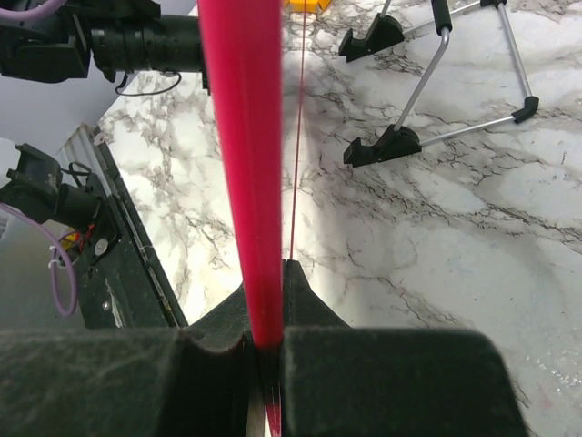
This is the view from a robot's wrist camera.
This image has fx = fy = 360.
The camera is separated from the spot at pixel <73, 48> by 331 mm.
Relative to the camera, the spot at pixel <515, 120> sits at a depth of 302 mm.
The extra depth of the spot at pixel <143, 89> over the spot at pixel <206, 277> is 267 mm.
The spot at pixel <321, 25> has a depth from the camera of 487 mm.
